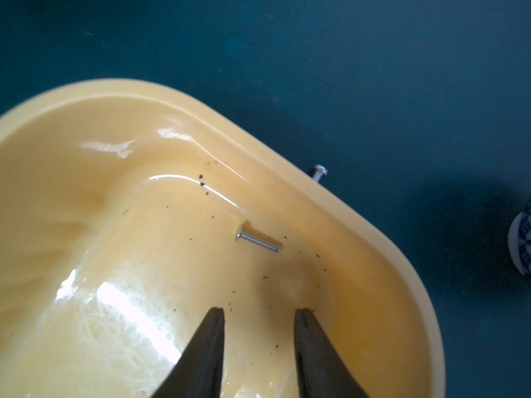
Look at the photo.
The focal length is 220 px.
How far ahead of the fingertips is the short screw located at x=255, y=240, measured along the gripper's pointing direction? 4.8 centimetres in the pointing direction.
